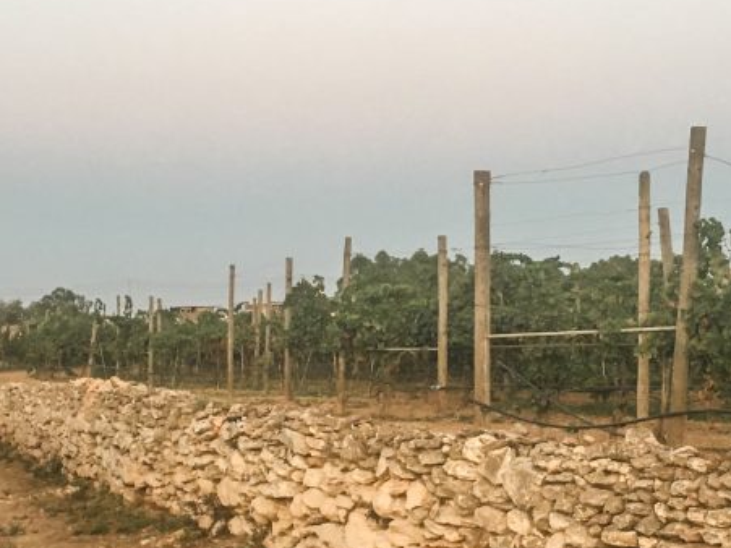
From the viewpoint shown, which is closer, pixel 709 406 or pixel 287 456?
pixel 287 456

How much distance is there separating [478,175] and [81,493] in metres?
7.83

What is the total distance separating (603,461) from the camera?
22.9 ft

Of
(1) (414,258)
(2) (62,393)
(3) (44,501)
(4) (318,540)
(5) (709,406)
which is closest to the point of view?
(4) (318,540)

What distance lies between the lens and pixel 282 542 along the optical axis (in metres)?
9.98

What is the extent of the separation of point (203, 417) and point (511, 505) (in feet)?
17.0

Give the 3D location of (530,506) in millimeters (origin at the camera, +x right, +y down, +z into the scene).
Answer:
(1195, 1682, 7407)

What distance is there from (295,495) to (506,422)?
2775mm

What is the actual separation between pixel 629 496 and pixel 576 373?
923cm

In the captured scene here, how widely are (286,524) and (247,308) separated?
639 inches

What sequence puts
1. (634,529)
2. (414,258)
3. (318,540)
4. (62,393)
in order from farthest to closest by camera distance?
(414,258), (62,393), (318,540), (634,529)

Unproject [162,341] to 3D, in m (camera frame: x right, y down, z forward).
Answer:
(-4.98, 1.70, 26.01)

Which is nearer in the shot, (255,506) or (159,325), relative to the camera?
(255,506)

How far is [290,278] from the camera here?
18916mm

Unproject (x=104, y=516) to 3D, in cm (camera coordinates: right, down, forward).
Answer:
(-323, 301, 1286)

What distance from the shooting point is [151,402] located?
13549mm

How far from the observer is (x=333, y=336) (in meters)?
17.3

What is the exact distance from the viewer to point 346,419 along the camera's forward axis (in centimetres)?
973

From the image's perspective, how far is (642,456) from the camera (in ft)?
22.1

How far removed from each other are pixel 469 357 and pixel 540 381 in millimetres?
2289

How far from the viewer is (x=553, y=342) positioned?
15.3 metres

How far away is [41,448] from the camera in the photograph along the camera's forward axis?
59.7 feet
